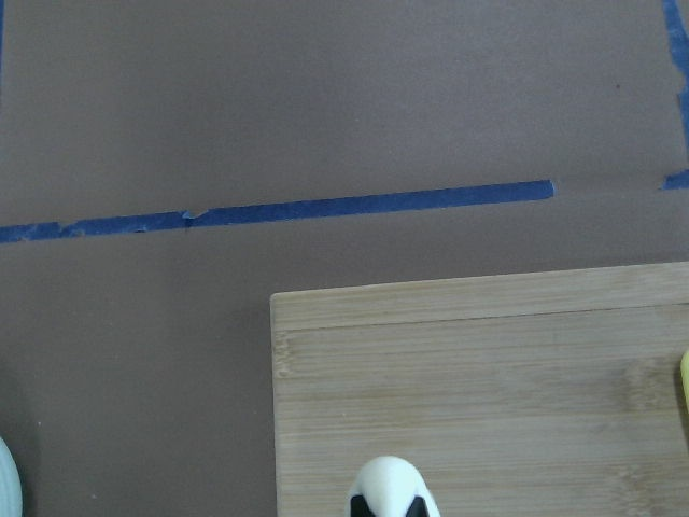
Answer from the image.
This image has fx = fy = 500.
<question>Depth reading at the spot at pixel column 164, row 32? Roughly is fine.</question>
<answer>0.30 m</answer>
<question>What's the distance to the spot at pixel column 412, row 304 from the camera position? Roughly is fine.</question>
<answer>0.24 m</answer>
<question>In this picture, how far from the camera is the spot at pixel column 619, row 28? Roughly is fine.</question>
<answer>0.27 m</answer>
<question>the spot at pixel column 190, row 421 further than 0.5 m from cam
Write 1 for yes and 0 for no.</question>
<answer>0</answer>
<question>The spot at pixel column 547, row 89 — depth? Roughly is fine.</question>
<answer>0.27 m</answer>
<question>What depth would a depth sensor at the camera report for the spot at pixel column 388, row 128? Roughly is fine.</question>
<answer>0.28 m</answer>
